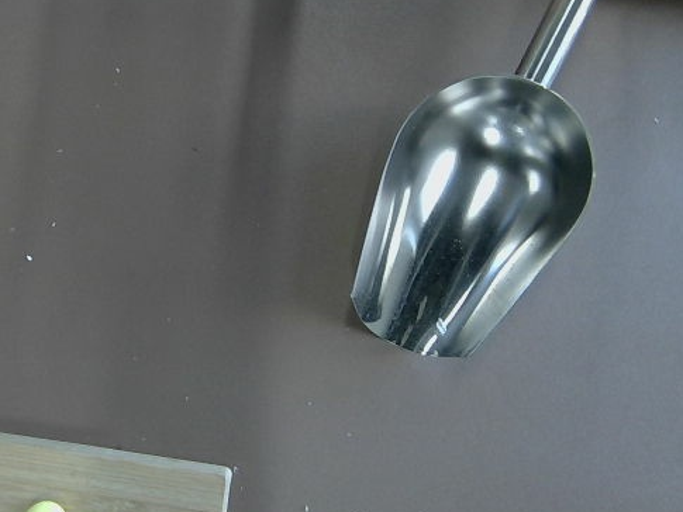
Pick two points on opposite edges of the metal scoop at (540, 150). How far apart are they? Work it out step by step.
Actual size ~ 8.3 cm
Opposite edges: (455, 84), (590, 189)
Apparent size = sqrt((590 - 455)**2 + (189 - 84)**2) = 171 px
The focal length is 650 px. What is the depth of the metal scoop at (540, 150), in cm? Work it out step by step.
Depth = focal length * actual size / apparent size = 650 * 8.3 / 171 = 31.5 cm
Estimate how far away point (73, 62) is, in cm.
37.8
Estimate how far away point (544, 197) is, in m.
0.324
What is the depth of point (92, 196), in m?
0.371
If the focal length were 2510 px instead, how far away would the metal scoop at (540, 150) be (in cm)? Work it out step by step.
Depth = focal length * actual size / apparent size = 2510 * 8.3 / 171 = 121.8 cm
